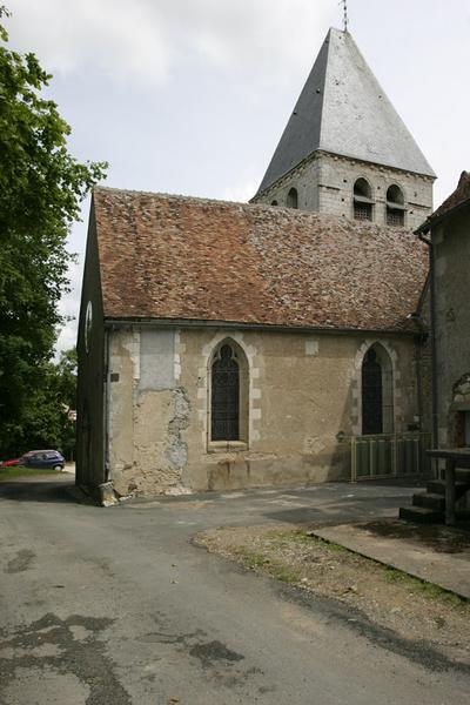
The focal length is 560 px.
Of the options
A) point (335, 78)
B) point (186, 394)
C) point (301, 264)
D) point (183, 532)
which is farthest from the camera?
point (335, 78)

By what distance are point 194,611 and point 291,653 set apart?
1.25m

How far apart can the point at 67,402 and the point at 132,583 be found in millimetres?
42539

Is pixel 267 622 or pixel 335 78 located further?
pixel 335 78

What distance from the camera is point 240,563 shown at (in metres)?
6.91

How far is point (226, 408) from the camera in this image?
1468 centimetres

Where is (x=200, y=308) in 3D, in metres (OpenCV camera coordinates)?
(-0.88, -1.12, 14.21)

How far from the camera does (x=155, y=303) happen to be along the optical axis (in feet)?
45.6

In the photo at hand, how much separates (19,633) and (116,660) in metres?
1.11

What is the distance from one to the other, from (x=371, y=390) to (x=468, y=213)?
20.9ft

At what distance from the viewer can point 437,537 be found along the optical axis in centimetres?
787

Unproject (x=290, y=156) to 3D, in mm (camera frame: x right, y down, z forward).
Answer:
(2849, -9985, 28484)

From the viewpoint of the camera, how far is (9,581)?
21.1ft

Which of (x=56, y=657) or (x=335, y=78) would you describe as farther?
(x=335, y=78)

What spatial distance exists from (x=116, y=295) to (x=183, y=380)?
2.67 meters

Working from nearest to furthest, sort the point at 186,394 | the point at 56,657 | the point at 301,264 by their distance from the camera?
the point at 56,657 < the point at 186,394 < the point at 301,264

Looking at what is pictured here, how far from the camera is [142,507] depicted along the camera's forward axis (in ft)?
40.4

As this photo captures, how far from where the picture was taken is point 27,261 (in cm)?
2234

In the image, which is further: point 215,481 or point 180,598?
point 215,481

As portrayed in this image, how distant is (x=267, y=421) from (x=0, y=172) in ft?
28.3

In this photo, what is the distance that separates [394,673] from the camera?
3994 millimetres

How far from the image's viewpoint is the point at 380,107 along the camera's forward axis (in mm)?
29938

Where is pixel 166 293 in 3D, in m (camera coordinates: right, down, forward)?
(-1.76, -1.52, 14.31)
